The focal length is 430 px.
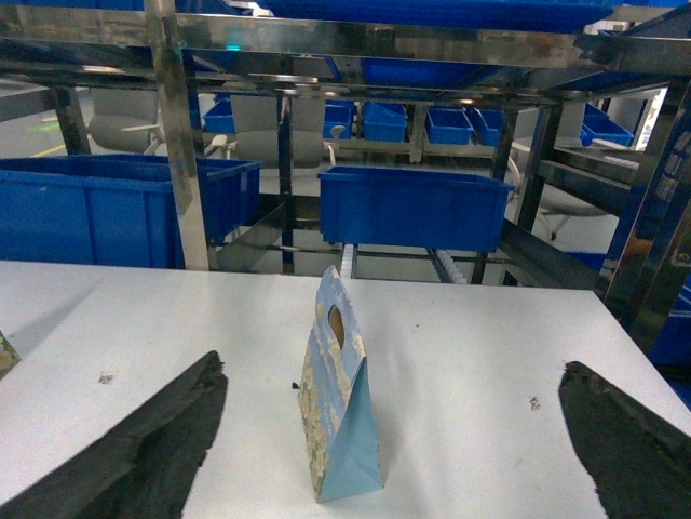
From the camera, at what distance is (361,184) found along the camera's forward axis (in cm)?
102.3

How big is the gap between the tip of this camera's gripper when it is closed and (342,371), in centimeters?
23.6

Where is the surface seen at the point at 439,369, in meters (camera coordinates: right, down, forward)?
(0.098, 0.115, 0.506)

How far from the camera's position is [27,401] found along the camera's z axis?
1.437ft

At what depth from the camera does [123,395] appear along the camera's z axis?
45.1cm

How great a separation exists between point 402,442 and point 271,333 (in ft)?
0.73

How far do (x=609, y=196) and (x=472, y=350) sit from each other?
1.757 feet

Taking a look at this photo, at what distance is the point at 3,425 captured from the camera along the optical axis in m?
0.41

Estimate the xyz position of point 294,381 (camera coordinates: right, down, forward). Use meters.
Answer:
(-0.068, 0.122, 0.479)

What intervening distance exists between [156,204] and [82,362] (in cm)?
30.3

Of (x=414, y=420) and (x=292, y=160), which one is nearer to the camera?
(x=414, y=420)

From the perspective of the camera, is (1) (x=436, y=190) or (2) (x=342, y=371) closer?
(2) (x=342, y=371)

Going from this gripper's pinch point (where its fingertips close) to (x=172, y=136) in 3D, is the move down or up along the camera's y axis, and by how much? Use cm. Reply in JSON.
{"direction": "up", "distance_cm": 20.2}

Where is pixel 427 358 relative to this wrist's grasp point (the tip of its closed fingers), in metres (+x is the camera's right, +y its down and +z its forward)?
(0.077, 0.083, 0.420)

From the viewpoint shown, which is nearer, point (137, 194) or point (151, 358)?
point (151, 358)

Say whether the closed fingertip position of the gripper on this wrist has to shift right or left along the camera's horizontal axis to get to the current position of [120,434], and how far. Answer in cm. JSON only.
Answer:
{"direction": "left", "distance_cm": 4.8}

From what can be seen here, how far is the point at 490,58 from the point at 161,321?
1.730 feet

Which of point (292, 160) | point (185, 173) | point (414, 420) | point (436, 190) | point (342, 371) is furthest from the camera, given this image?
point (292, 160)

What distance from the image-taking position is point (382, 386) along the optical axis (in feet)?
1.56

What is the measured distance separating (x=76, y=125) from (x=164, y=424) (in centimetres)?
151.6

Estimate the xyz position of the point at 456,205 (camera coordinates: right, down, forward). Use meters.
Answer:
(0.239, -0.154, 1.031)

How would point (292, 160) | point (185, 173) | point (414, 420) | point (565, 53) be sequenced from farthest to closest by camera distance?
point (292, 160)
point (185, 173)
point (565, 53)
point (414, 420)

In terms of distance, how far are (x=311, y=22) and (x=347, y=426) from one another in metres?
0.45

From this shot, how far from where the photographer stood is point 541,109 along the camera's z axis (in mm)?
1148

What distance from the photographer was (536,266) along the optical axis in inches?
39.19

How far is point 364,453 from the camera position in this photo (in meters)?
0.34

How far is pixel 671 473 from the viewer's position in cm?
7.0
